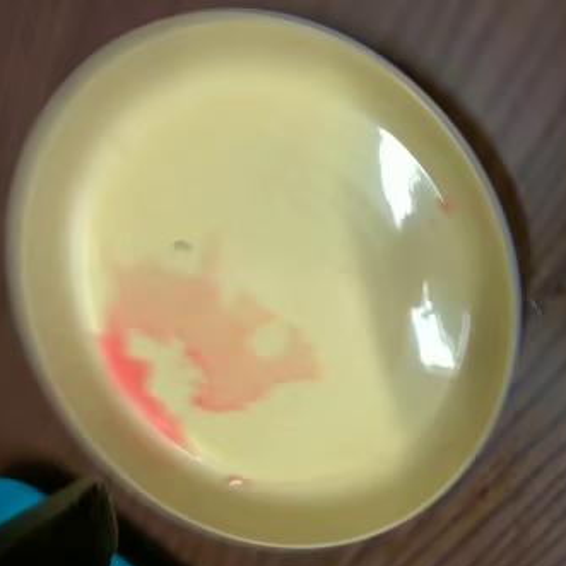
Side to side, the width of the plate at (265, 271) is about 17.7 cm.
